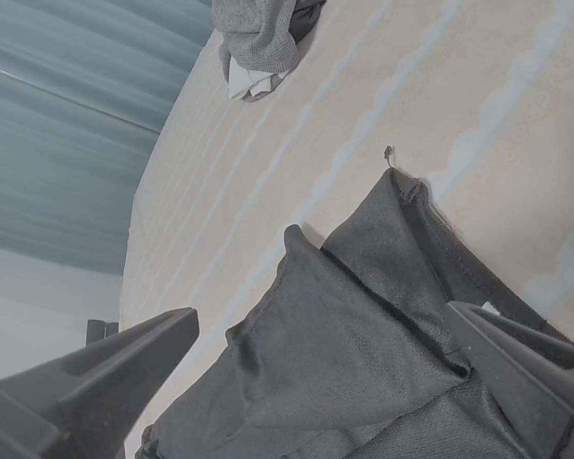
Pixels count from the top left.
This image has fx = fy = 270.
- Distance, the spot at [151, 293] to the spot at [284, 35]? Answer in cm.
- About 60.3 cm
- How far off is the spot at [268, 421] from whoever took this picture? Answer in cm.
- About 18.9 cm
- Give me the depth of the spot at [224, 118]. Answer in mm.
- About 441 mm
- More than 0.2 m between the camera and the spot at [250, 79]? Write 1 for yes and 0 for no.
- 1
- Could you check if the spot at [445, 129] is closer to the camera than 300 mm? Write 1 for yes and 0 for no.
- 1
